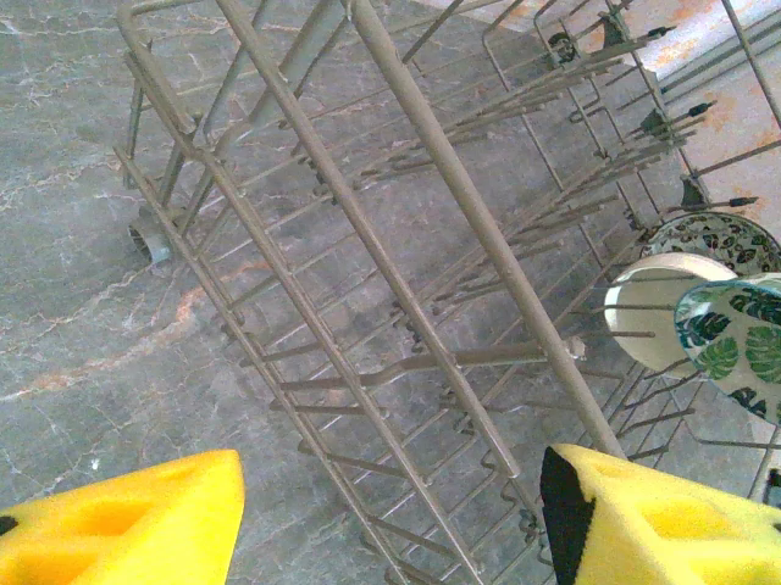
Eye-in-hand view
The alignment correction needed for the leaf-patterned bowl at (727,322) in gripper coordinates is 9.6 inches right and 3.8 inches down.
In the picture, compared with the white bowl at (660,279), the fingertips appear lower.
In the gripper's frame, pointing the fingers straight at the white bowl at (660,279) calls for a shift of 8.9 inches right and 3.6 inches down.
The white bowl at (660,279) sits 15.2 inches from the gripper's fingertips.
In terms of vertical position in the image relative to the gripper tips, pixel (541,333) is further up.
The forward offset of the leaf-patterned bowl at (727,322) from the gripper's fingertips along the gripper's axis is 9.3 inches.
